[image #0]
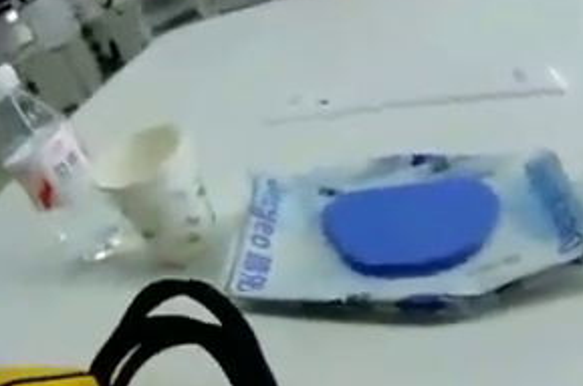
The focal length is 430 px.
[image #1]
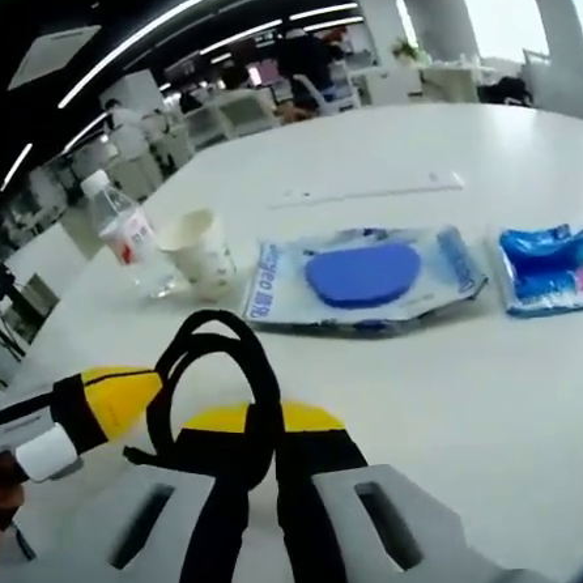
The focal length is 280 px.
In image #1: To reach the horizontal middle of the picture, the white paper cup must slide right.
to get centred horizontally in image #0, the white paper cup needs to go right.
